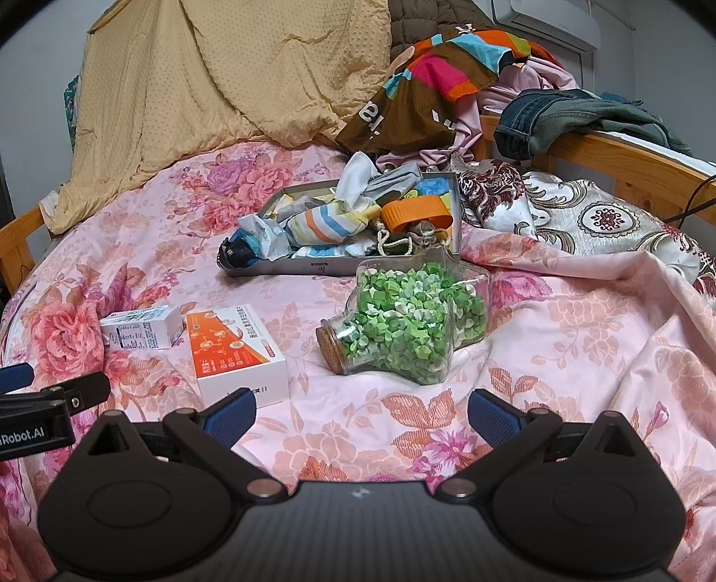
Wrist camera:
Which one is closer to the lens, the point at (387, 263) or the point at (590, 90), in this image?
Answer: point at (387, 263)
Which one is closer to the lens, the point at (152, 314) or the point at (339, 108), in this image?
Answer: point at (152, 314)
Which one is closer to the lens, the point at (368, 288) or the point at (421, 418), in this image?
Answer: point at (421, 418)
